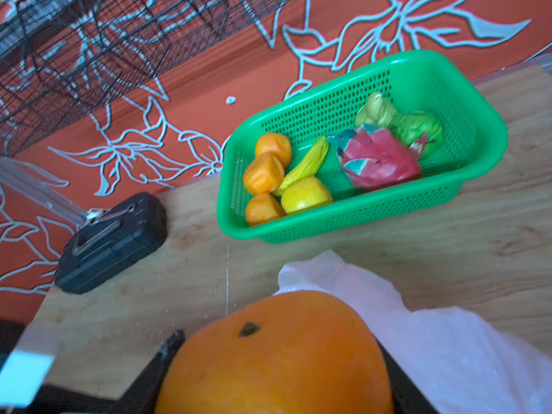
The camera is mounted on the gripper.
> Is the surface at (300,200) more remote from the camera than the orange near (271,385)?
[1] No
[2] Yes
2
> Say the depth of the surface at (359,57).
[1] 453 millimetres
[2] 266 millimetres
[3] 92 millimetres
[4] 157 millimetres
1
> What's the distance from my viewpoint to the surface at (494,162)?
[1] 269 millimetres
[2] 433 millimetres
1
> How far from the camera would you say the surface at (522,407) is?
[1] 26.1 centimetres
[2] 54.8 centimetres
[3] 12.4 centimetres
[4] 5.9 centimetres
3
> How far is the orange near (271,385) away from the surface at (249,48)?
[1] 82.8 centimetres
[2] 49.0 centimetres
2
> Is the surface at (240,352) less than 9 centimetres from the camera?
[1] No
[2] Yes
2
